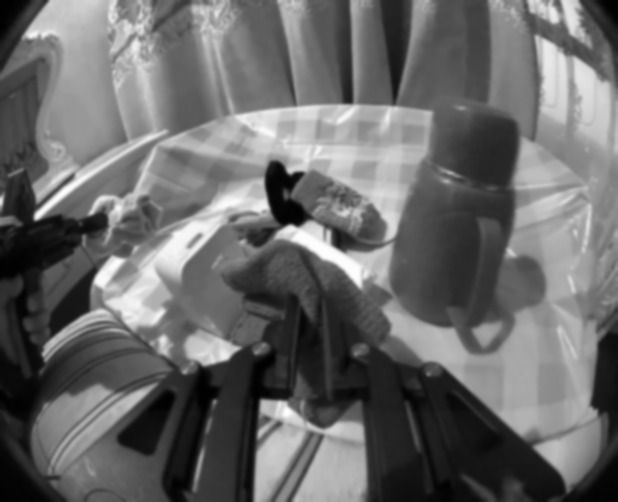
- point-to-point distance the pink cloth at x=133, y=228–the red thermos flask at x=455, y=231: 31.6cm
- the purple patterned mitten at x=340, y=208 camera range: 33.4cm
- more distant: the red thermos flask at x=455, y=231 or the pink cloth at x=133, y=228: The pink cloth
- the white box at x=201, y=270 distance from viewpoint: 20.3cm
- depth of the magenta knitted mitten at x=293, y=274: 12.2cm
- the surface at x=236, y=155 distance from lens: 55.0cm
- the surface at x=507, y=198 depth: 14.6cm
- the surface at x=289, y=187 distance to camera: 34.2cm
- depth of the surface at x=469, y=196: 15.6cm
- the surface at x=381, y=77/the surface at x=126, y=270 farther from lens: The surface at x=381, y=77
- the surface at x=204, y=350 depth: 24.1cm
